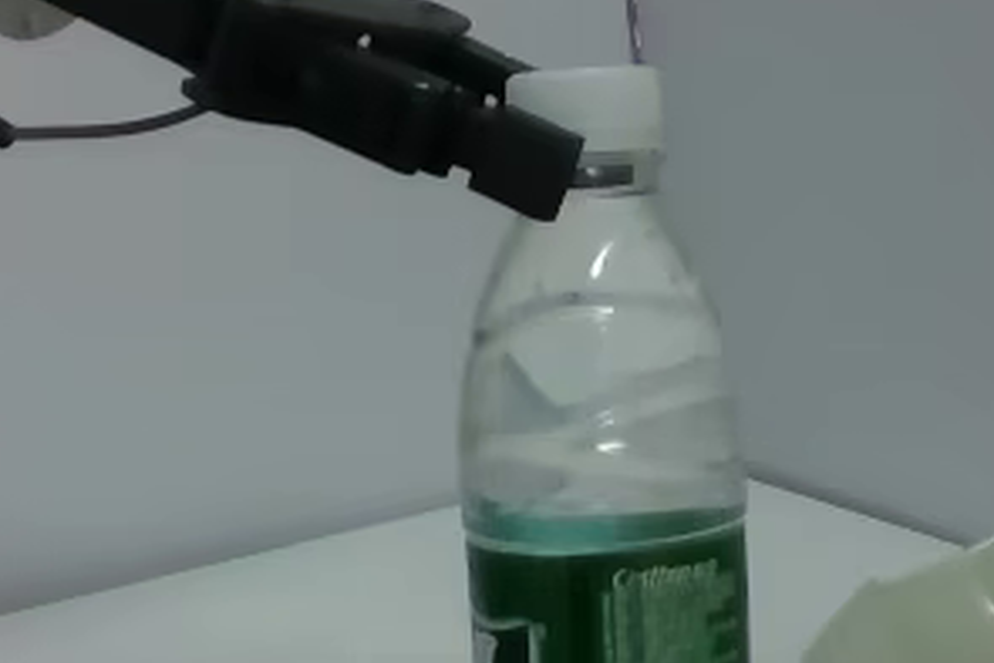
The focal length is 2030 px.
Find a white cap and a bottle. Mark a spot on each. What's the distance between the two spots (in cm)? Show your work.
White cap: pixel (614, 106), depth ~ 44.4 cm
Bottle: pixel (598, 419), depth ~ 44.1 cm
Offset across the image ~ 6.8 cm
Depth offset = 44.4 - 44.1 = 0.3 cm
Distance = sqrt(offset across the image**2 + depth offset**2) = sqrt(6.8**2 + 0.3**2) = 6.8 cm
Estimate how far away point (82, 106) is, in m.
0.849
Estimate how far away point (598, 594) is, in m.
0.441
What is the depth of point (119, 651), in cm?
79.0
